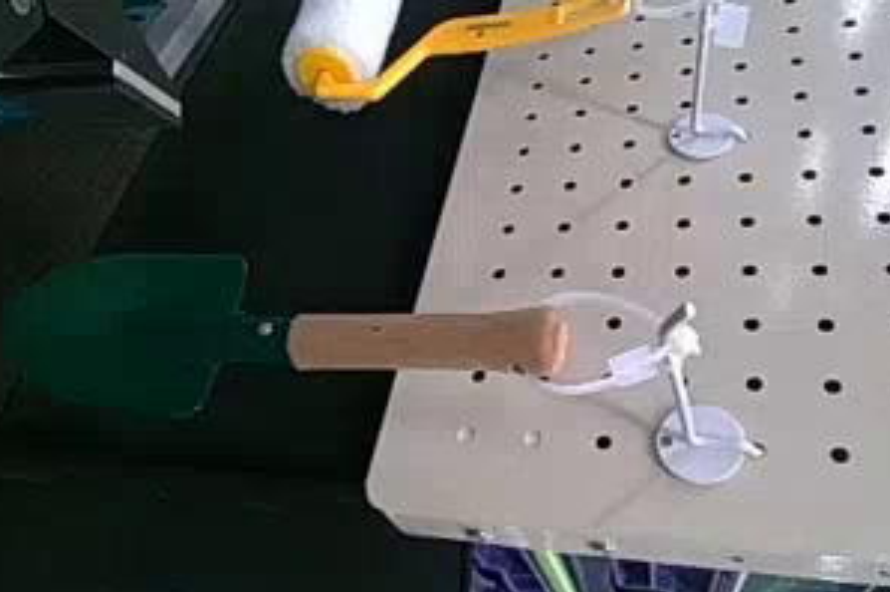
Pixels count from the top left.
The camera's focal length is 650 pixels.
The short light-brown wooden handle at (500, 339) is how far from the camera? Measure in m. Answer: 0.181 m.
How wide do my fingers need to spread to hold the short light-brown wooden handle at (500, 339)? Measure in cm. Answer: It measures about 1.6 cm.
